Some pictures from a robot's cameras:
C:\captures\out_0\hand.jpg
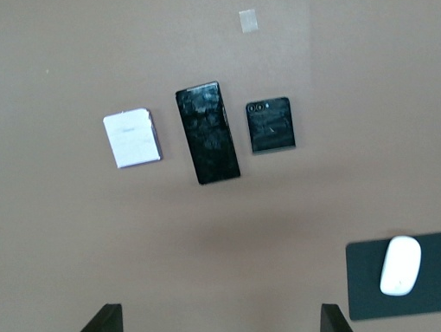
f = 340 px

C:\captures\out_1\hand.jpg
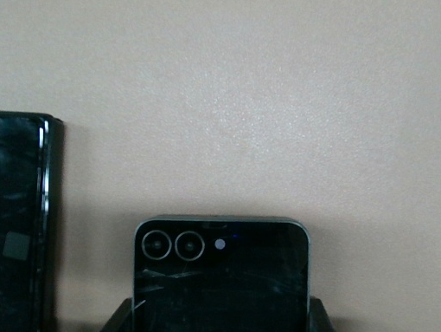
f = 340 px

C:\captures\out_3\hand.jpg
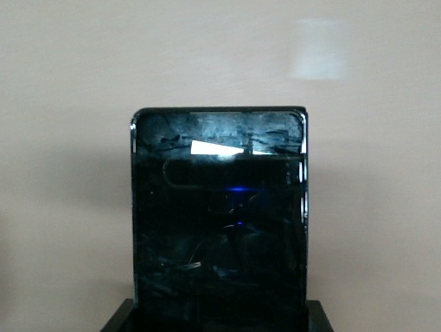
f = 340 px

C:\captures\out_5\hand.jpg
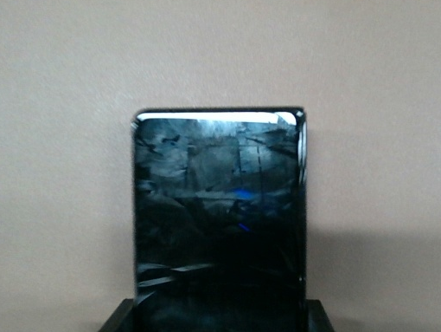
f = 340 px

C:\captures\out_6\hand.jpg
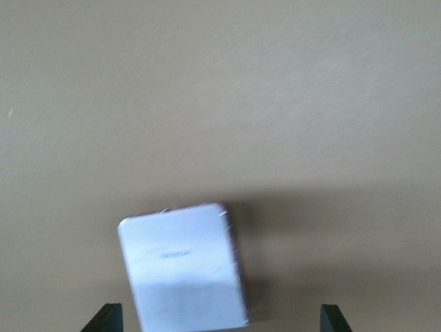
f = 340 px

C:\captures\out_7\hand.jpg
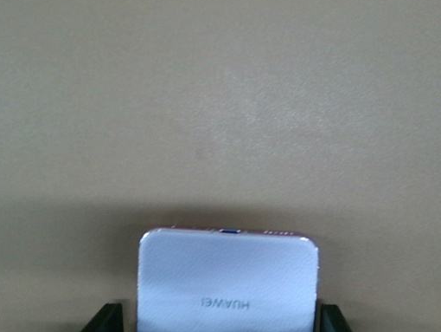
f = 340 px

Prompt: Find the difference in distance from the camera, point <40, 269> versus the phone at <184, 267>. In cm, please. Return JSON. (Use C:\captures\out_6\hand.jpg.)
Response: {"result_cm": 4.0}

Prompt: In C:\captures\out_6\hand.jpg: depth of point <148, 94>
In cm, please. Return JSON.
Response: {"result_cm": 23.4}

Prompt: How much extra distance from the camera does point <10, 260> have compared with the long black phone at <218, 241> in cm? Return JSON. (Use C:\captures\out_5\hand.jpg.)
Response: {"result_cm": 2.9}

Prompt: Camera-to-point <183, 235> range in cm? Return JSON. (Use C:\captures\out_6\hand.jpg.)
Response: {"result_cm": 21.6}

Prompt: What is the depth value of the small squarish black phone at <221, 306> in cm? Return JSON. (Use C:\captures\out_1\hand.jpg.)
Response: {"result_cm": 12.7}

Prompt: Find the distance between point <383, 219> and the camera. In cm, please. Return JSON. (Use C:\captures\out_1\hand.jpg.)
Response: {"result_cm": 14.6}

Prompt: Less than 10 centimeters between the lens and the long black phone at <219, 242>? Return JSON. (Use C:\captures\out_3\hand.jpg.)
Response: {"result": false}

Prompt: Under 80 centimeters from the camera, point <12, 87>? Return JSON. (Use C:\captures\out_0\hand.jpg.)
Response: {"result": true}

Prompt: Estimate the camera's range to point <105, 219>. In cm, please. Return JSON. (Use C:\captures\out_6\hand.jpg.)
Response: {"result_cm": 24.6}

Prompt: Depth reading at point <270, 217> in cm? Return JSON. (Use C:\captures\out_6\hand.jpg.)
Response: {"result_cm": 22.3}

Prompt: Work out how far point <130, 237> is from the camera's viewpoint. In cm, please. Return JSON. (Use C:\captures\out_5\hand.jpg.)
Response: {"result_cm": 16.2}

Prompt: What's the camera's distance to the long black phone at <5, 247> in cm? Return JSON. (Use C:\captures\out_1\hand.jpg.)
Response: {"result_cm": 13.9}

